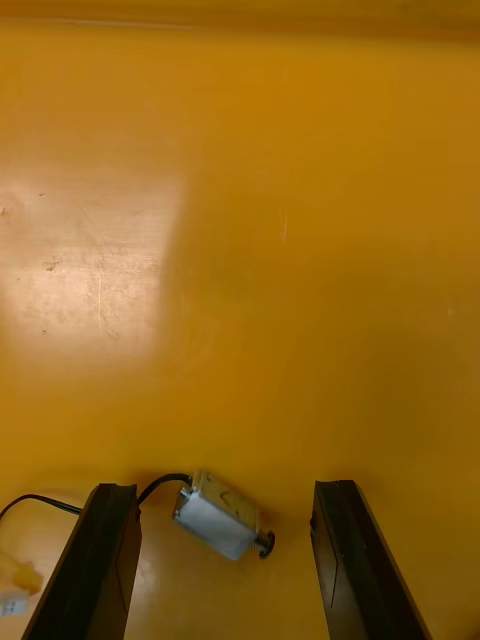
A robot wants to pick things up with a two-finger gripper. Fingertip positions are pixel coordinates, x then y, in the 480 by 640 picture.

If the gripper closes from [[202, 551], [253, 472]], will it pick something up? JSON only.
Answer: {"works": true}

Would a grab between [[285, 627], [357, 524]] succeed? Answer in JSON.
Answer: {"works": false, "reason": "misses"}

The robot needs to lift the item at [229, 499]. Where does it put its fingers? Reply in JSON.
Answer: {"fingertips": [[197, 563], [260, 459]]}

